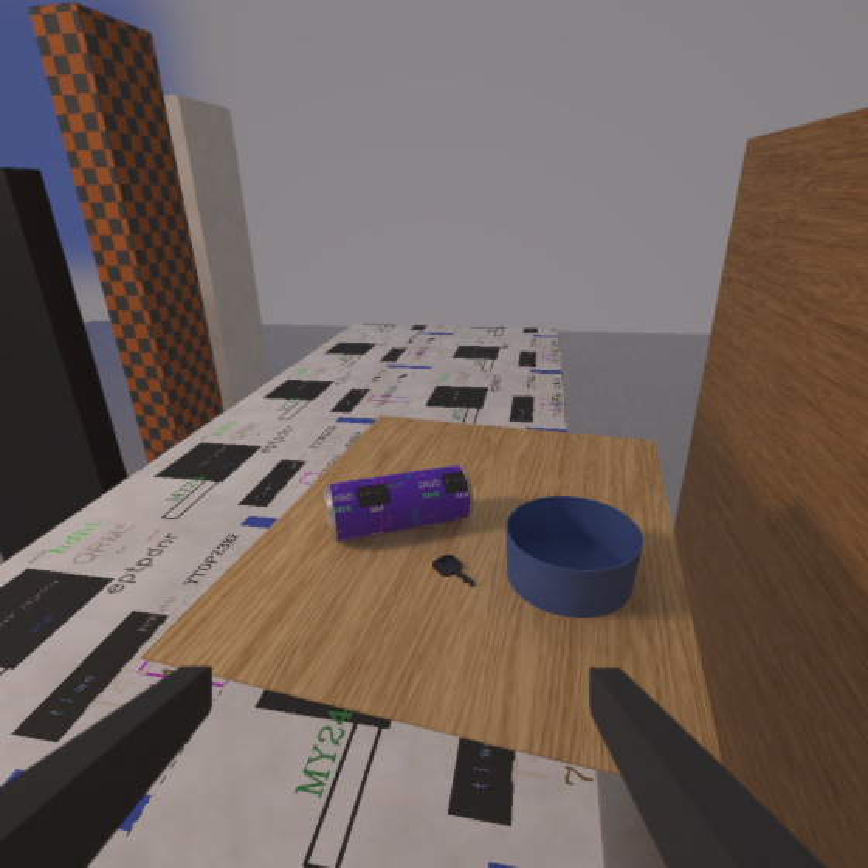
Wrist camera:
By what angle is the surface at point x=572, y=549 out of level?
0°.
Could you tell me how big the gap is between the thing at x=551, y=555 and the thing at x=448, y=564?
1.1 in.
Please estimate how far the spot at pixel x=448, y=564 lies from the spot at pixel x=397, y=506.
2.7 in.
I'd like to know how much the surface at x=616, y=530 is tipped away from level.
87°.
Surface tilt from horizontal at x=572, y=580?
88°.
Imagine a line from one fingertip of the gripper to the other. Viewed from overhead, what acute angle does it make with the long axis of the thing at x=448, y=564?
51°.
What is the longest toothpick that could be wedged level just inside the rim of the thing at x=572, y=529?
4.1 in.
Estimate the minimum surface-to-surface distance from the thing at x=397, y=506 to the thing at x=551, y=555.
2.0 in.
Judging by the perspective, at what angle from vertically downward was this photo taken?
66°.
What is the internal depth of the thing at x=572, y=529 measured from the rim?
1.7 in.
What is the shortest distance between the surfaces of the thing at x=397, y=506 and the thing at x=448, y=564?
1.6 in.
